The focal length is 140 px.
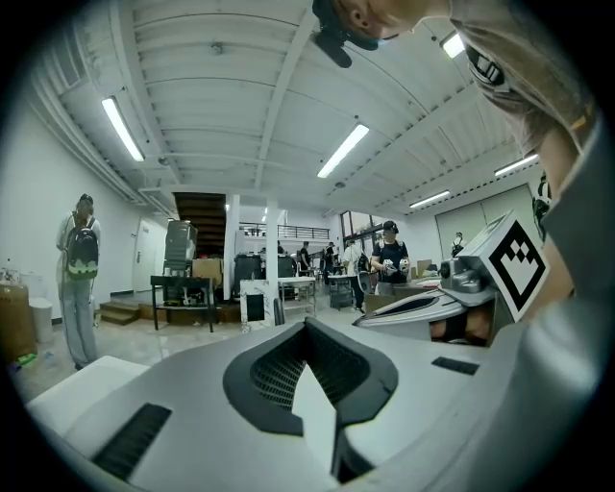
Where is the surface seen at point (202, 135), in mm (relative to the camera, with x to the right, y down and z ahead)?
(-1613, -1716, 1578)

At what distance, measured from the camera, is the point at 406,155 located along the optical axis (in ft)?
7.263

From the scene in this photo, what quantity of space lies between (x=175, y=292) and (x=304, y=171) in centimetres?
345.8

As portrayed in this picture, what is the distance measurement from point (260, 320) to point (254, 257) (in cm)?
142.7

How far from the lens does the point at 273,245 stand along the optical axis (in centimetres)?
298.9

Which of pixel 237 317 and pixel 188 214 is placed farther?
pixel 188 214

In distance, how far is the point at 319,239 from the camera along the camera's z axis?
6.454m

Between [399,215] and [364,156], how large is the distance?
4.034 meters

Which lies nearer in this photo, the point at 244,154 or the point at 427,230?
the point at 244,154

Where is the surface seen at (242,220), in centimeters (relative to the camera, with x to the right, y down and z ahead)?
(-296.6, -122.7, 615.6)

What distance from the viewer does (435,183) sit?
2961 mm

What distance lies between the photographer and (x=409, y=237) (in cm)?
542.6

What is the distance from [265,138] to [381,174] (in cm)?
257.1

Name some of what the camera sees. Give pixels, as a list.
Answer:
- person (78, 284)

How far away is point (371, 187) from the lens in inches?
136.99

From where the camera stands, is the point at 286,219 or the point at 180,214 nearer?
the point at 180,214

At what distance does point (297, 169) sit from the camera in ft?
8.438

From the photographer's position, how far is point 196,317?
7.053 feet
